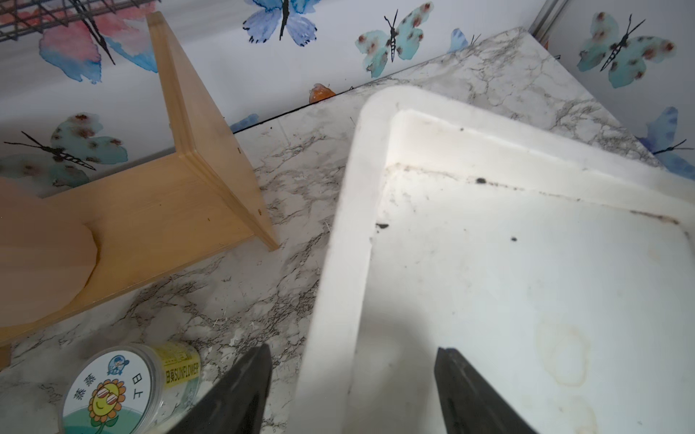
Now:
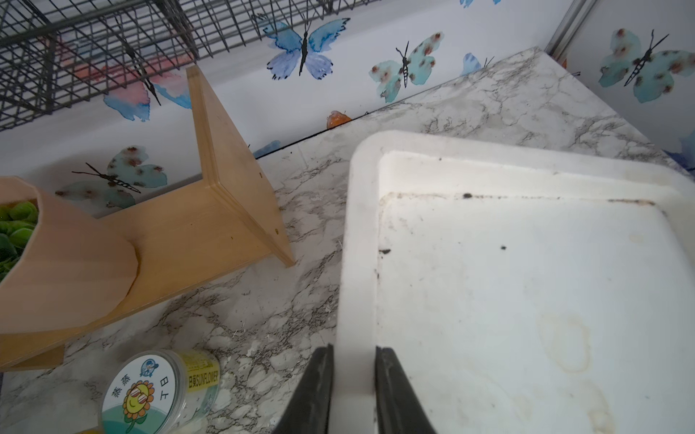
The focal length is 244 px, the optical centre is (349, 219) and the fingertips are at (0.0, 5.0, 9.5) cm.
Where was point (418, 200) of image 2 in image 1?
[427, 176]
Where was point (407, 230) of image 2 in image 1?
[410, 207]
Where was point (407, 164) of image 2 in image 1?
[423, 129]
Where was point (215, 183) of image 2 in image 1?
[190, 151]
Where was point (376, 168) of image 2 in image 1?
[388, 125]
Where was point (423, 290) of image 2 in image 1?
[418, 274]
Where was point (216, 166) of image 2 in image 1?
[190, 132]
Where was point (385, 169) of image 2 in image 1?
[397, 131]
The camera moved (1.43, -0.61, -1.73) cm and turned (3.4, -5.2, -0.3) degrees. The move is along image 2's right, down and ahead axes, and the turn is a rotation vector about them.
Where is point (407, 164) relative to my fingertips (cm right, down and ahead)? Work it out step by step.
In image 1: (423, 129)
Lens distortion: small
With the camera's turn undone = (423, 129) rotated by (-3.4, 5.2, 0.3) degrees = (447, 143)
Parallax in x = 447 - 407 = 40 px
Pixels from centre = 447 - 349 = 98 px
Depth = (focal length × move right - pixels from centre × move ahead) / parallax = (244 × 1.43 - 98 × (-1.73)) / 40 = (348.92 - (-169.54)) / 40 = 518.46 / 40 = 13.0 cm
Right of the camera = (x - centre x) × depth / focal length = (407 - 349) × 13.0 / 244 = 3.1 cm
Down from the camera = (y - centre y) × depth / focal length = (164 - 219) × 13.0 / 244 = -2.9 cm
Offset = (right, down, depth) - fingertips = (3.1, -2.9, 13.0) - (0.0, 5.0, 9.5) = (3.1, -7.9, 3.5) cm
If I closed now, would that point be between the fingertips? no
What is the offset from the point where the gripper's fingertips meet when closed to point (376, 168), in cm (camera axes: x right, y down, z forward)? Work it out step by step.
In image 1: (388, 125)
Lens distortion: small
With the camera's turn undone = (388, 125) rotated by (-3.4, 5.2, 0.3) degrees = (411, 140)
Parallax in x = 411 - 376 = 35 px
Pixels from centre = 411 - 349 = 62 px
Depth = (focal length × move right - pixels from centre × move ahead) / parallax = (244 × 1.43 - 62 × (-1.73)) / 35 = (348.92 - (-107.26)) / 35 = 456.18 / 35 = 13.0 cm
Right of the camera = (x - centre x) × depth / focal length = (376 - 349) × 13.0 / 244 = 1.4 cm
Down from the camera = (y - centre y) × depth / focal length = (168 - 219) × 13.0 / 244 = -2.7 cm
Offset = (right, down, depth) - fingertips = (1.4, -2.7, 13.0) - (0.0, 5.0, 9.5) = (1.4, -7.7, 3.5) cm
If I closed now, would that point be between the fingertips? no
